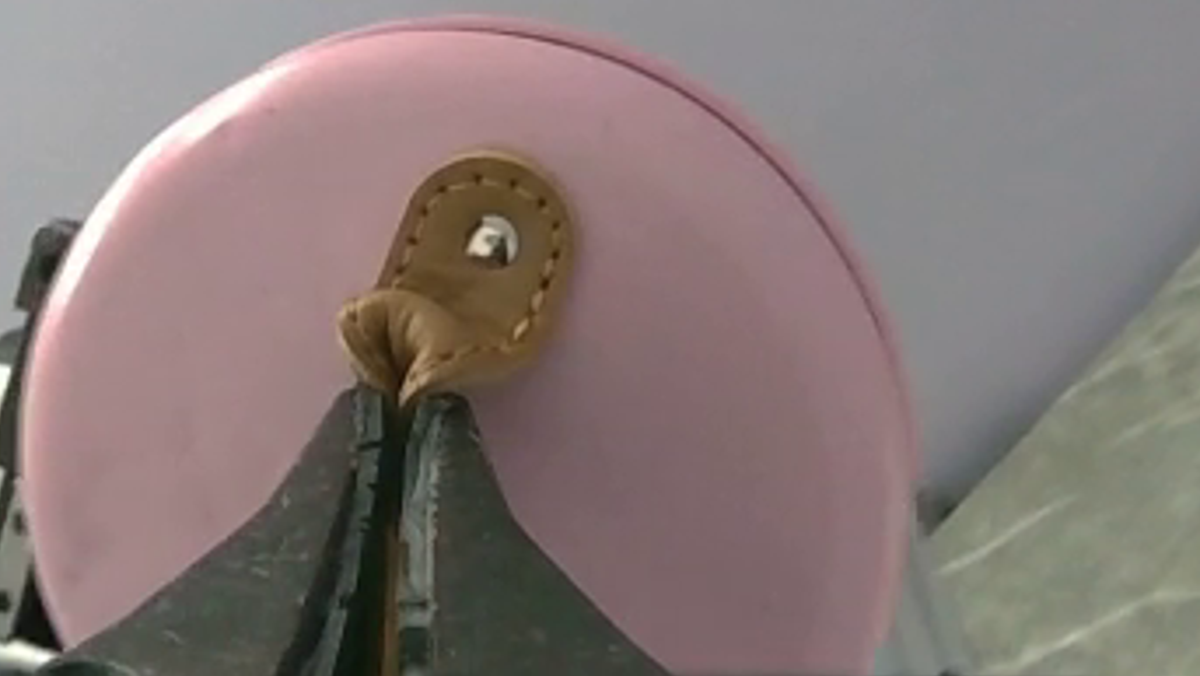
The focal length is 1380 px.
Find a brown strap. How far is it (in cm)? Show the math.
Position in the image: (477, 271)
Edge pixels: (394, 238), (546, 332)
Apparent size = sqrt((546 - 394)^2 + (332 - 238)^2) = 179 px
Physical size ≈ 1.9 cm
Depth = focal length * physical size / apparent size = 1380 * 1.9 / 179 = 14.6 cm
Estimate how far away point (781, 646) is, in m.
0.154
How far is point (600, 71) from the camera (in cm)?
15.0
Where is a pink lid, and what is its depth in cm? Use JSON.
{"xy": [701, 446], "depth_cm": 14.9}
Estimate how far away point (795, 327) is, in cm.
14.6
